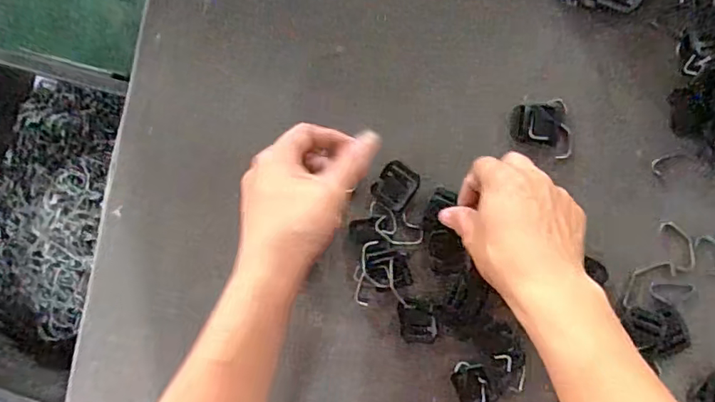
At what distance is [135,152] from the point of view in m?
0.46

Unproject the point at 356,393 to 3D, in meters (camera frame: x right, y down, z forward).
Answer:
(0.000, 0.154, 0.436)

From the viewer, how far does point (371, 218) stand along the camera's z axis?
16.29 inches

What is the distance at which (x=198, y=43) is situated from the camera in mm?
451

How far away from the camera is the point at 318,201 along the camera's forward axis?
0.32m

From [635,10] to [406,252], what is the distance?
0.780 ft

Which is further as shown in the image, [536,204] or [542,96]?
[542,96]

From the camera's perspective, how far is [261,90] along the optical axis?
1.462ft

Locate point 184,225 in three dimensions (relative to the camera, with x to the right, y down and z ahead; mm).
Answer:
(-144, 20, 464)

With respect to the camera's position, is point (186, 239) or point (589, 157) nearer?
point (589, 157)

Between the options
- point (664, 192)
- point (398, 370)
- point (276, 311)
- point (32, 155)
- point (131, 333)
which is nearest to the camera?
point (276, 311)

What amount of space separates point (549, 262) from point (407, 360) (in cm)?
17.2

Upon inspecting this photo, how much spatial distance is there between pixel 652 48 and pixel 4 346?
757 mm

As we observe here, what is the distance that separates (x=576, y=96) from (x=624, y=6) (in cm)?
6.8

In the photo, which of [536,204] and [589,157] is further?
[589,157]

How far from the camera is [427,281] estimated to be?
40.7cm

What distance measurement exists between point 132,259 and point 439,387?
0.27 metres

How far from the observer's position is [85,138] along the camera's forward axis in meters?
0.63

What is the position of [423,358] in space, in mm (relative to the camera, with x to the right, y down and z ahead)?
(51, 122, 416)

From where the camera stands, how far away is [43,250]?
58.2 cm

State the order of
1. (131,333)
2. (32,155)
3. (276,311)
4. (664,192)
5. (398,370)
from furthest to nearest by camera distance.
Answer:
(32,155)
(131,333)
(398,370)
(664,192)
(276,311)

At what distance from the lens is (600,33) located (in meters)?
0.37

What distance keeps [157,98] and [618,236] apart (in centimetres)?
37.8
